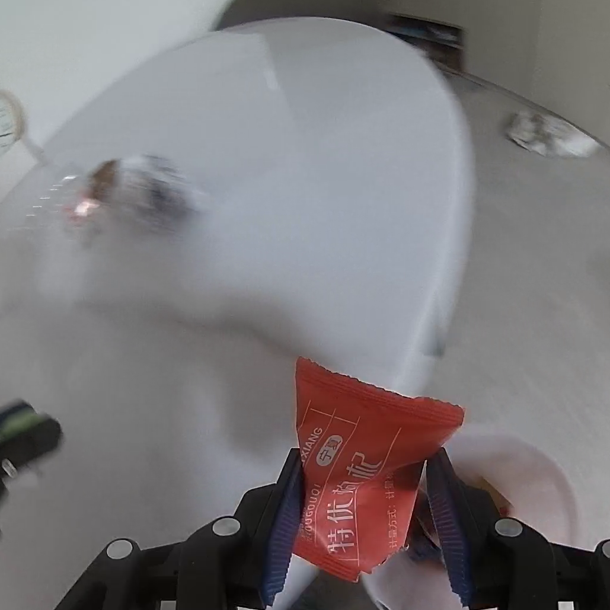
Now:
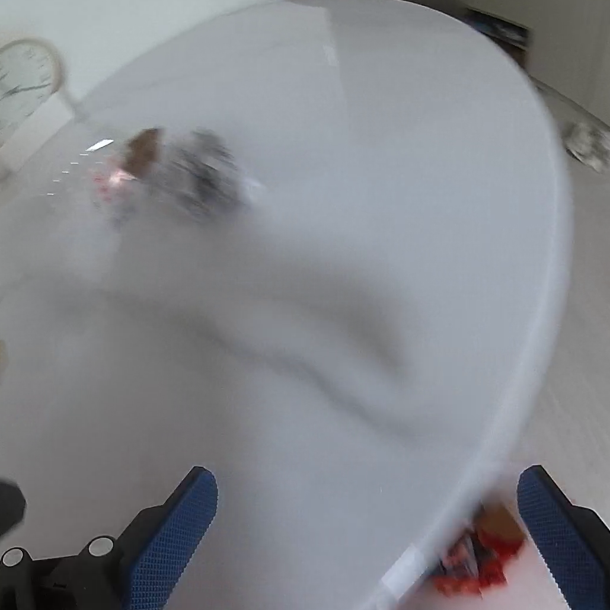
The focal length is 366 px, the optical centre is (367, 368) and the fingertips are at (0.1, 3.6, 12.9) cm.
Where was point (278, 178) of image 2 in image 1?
[223, 188]
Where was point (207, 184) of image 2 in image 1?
[160, 196]
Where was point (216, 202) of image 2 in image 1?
[169, 211]
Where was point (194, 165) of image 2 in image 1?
[147, 181]
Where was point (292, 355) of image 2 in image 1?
[246, 335]
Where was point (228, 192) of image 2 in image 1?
[178, 201]
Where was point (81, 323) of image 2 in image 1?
[62, 338]
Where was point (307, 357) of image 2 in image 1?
[258, 336]
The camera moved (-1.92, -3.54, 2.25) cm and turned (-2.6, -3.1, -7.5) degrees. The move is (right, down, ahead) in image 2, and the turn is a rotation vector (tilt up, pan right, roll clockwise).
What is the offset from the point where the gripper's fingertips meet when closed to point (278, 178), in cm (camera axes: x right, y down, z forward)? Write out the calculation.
In image 1: (223, 188)
Lens distortion: too large to triangulate
Depth by eye ≈ 22.7 cm
Right of the camera ≈ -6.2 cm
Down from the camera ≈ -13.3 cm
From the fingertips = (right, down, depth) − fingertips = (-6.2, -13.3, 22.7) − (0.1, 3.6, 12.9) = (-6.3, -16.9, 9.8) cm
Would the fingertips close on that exact spot? no
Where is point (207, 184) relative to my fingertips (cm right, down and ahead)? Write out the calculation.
In image 1: (160, 196)
Lens distortion: too large to triangulate
Depth by eye ≈ 18.2 cm
Right of the camera ≈ -9.4 cm
Down from the camera ≈ -10.9 cm
From the fingertips = (right, down, depth) − fingertips = (-9.4, -10.9, 18.2) − (0.1, 3.6, 12.9) = (-9.5, -14.5, 5.3) cm
Would the fingertips close on that exact spot? no
